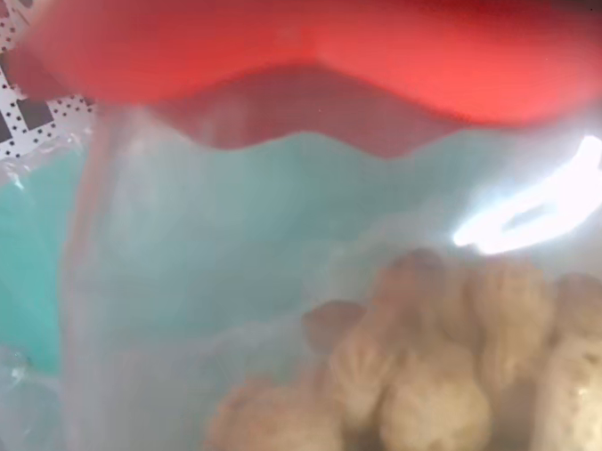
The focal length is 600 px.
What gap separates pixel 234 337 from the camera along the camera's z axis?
0.221 feet

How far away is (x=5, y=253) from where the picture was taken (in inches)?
11.25

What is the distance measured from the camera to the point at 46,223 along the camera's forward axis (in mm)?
299

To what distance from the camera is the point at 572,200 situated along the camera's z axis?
5.5 cm

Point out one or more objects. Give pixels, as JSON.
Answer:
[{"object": "jar", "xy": [421, 245]}]

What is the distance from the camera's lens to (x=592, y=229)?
0.055 m

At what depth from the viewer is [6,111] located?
50.9 centimetres

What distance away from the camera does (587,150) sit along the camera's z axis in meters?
0.054

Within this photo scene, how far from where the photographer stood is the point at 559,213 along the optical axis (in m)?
0.055

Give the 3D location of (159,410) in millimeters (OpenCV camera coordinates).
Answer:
(-14, 18, 71)
